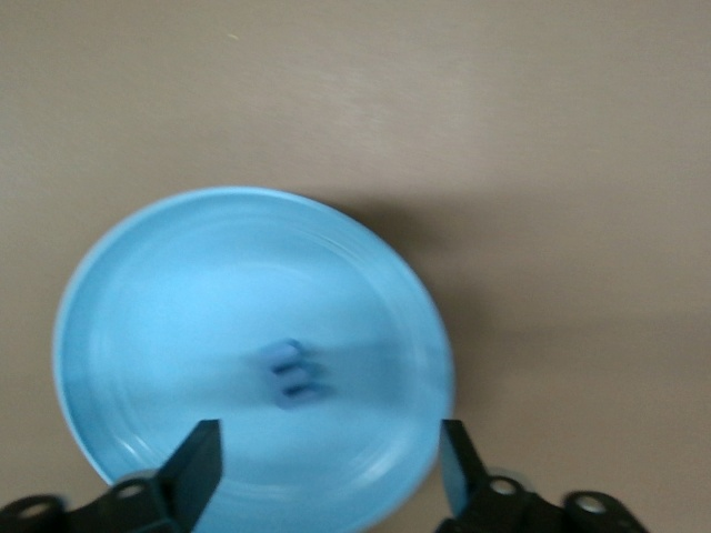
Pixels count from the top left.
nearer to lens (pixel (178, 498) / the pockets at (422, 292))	Pockets not found.
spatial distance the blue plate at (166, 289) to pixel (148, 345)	3 cm.
